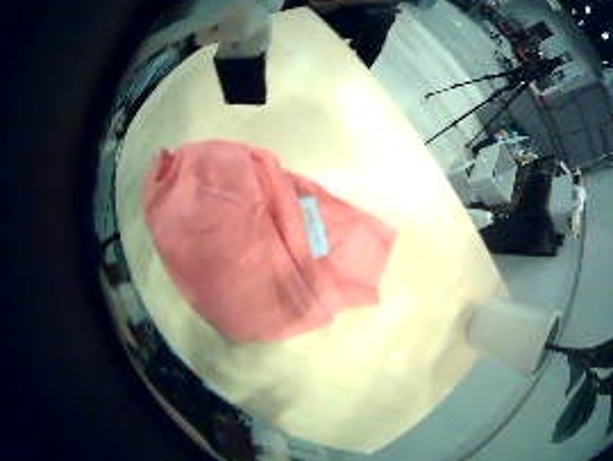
how far apart the surface at (318,76) and the surface at (491,296)
Write numbers in words.
Answer:
Seven hundred twenty-nine millimetres.
Any idea how far the surface at (455,225) is from the surface at (393,341)? Write numbers in words.
Answer:
Two hundred ninety-three millimetres.
Give me the range from the camera to the surface at (491,296). Write numbers in words.
Answer:
Two hundred seventy-one millimetres.
Is the surface at (430,278) less than 500 millimetres away from where the picture was taken? Answer yes or no.
Answer:
Yes.
